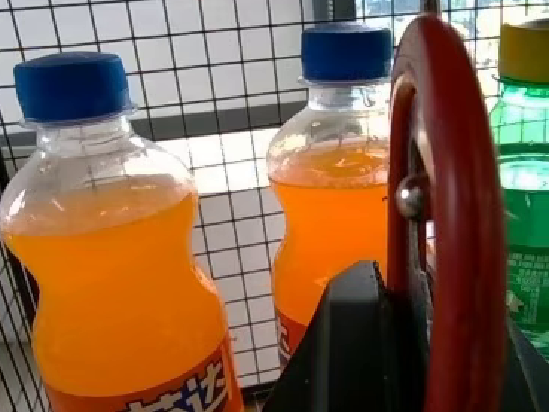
- the depth at the spot at pixel (301,149)? Roughly is fine.
- 20 cm
- Find the distance between the spot at pixel (511,237) and the spot at pixel (48,369). Roughly is fine.
- 16 cm
- Distance of the spot at pixel (511,237) from camera < 46 cm? (Y/N)
- Y
- Need depth of the spot at pixel (345,195) from the camera. Roughly is fine.
- 19 cm
- Can you measure the spot at pixel (301,149) to the spot at pixel (85,284)? Roughly is fine.
- 8 cm
- Depth to the spot at pixel (85,284), please. Roughly is fine.
- 19 cm
- How far does the spot at pixel (206,339) lie from the point of view of this shot? Roughly is fine.
- 20 cm
- How far is the spot at pixel (69,159) from me, looking through this camera? Roughly is fine.
- 19 cm
